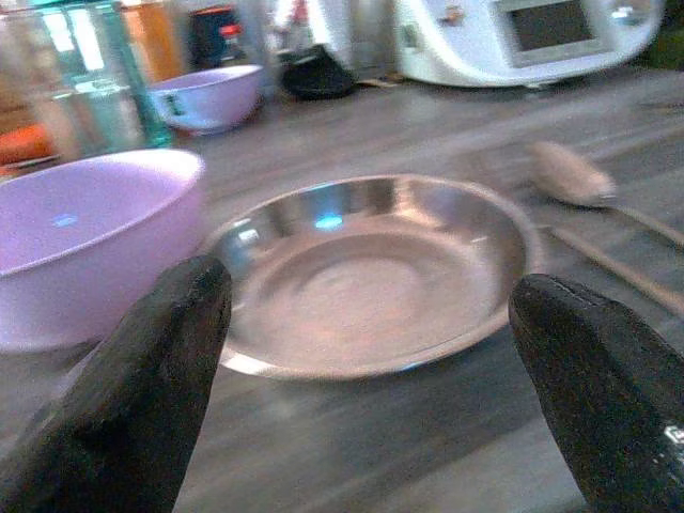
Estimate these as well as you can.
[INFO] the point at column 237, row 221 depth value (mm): 227
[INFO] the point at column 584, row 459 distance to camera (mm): 72
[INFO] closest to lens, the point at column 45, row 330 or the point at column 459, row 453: point at column 459, row 453
